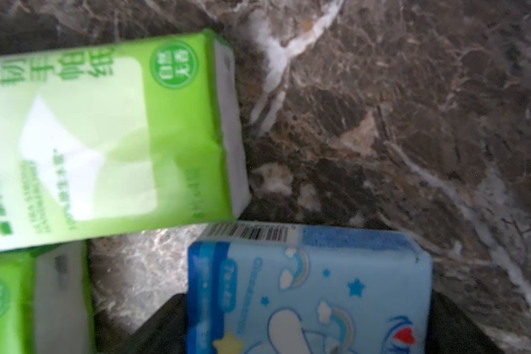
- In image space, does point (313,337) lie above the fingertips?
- no
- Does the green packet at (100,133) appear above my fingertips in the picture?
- yes
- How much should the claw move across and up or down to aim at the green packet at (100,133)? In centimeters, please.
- left by 5.5 cm; up by 5.6 cm
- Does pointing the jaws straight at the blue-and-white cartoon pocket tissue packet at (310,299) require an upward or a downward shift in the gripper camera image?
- up
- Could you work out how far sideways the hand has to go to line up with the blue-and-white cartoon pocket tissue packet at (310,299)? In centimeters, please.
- right by 0.1 cm
